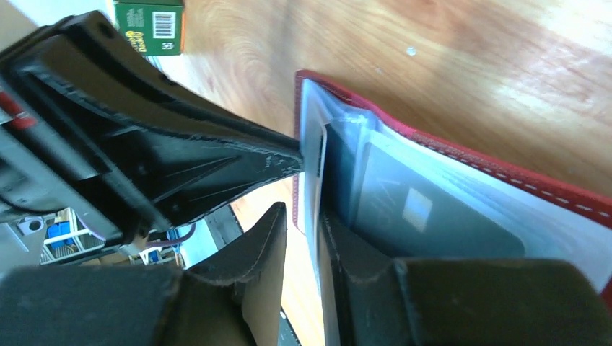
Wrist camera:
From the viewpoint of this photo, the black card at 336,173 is 14 cm away.
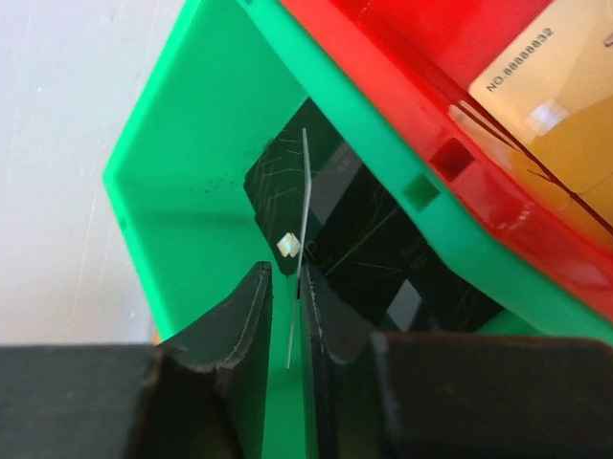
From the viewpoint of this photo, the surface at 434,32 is 17 cm away.
